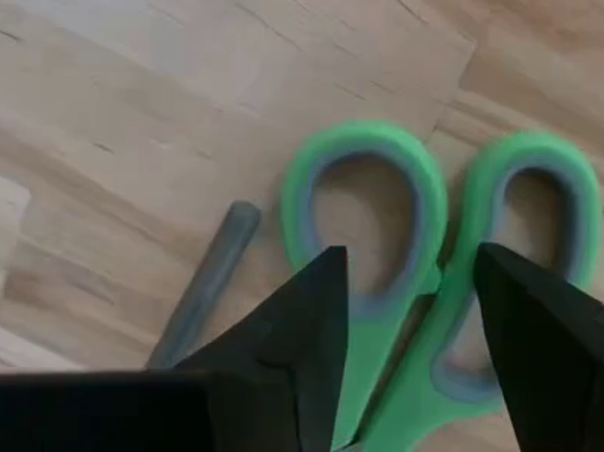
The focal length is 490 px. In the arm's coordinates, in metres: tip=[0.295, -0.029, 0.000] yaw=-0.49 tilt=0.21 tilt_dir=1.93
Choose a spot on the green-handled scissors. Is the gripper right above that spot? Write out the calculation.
Green-handled scissors: at (440, 263)
Spot straight below the gripper: (414, 250)
Error right in the image ≈ 0.006 m
Error up in the image ≈ -0.005 m
Image right, in the arm's axes = (cos(yaw), sin(yaw)) = (cos(-0.49), sin(-0.49)) = (0.882, -0.471)
Image up, in the arm's axes = (-sin(yaw), cos(yaw)) = (0.471, 0.882)
Move = error right × image right + error up × image up = 0.006 × (0.882, -0.471) + (-0.005) × (0.471, 0.882) = (0.003, -0.007) m
Target = tip + move = (0.295, -0.029) + (0.003, -0.007) = (0.298, -0.036) m
Distance to move = √(0.003² + (-0.007)²) = 0.008 m
Lined up (within 0.02 m)? 0.008 < 0.02, so yes
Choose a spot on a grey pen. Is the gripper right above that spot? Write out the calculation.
Grey pen: at (201, 282)
Spot straight below the gripper: (414, 250)
Error right in the image ≈ -0.056 m
Error up in the image ≈ -0.013 m
Image right, in the arm's axes = (cos(yaw), sin(yaw)) = (cos(-0.49), sin(-0.49)) = (0.882, -0.471)
Image up, in the arm's axes = (-sin(yaw), cos(yaw)) = (0.471, 0.882)
Move = error right × image right + error up × image up = -0.056 × (0.882, -0.471) + (-0.013) × (0.471, 0.882) = (-0.056, 0.015) m
Target = tip + move = (0.295, -0.029) + (-0.056, 0.015) = (0.239, -0.014) m
Distance to move = √((-0.056)² + 0.015²) = 0.058 m
Lined up (within 0.02 m)? 0.058 ≥ 0.02, so no
